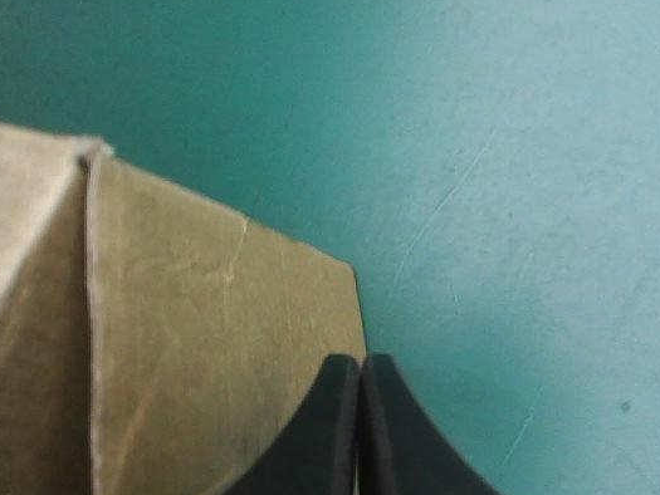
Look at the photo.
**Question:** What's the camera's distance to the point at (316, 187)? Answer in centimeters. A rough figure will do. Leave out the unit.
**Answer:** 28

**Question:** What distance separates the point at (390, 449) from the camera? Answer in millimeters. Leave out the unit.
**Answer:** 85

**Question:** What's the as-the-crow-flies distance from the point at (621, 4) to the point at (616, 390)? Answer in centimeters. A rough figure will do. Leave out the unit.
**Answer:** 16

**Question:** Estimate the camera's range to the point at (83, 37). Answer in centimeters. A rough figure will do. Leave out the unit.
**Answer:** 32

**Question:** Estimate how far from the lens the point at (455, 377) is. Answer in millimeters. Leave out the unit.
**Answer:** 256

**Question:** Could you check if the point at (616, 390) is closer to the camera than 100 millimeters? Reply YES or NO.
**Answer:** NO

